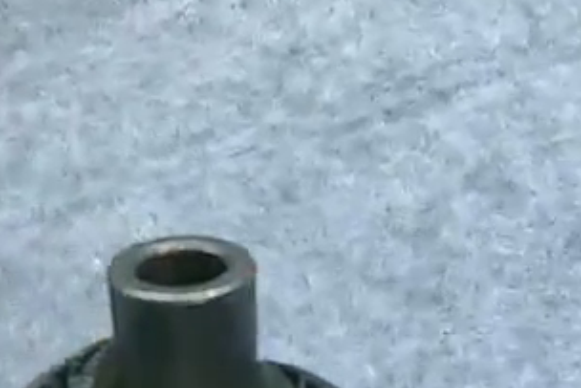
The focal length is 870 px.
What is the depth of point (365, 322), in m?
0.177
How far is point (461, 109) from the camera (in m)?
0.190
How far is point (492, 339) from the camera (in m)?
0.173
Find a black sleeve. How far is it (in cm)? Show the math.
Location: (180, 373)
Endpoints: (98, 383), (258, 383)
Size in the image = 258 - 98 = 160 px
Real size: about 2.1 cm
Depth = focal length * real size / size in the image = 870 * 2.1 / 160 = 11.4 cm
